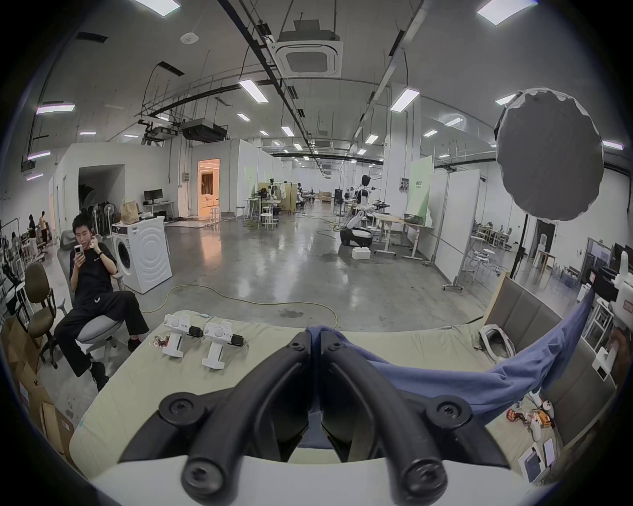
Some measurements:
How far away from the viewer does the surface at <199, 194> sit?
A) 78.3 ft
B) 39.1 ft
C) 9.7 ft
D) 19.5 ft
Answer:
D
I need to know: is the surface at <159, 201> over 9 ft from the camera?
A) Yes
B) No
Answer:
A
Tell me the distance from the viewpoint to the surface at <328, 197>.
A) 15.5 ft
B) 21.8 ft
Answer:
B
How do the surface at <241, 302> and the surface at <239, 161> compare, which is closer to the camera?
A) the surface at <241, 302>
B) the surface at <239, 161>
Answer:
A
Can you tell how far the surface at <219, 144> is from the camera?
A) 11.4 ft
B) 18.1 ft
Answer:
B
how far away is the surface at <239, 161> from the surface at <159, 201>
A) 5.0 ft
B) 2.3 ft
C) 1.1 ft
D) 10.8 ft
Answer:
D
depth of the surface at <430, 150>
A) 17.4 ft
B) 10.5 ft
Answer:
A
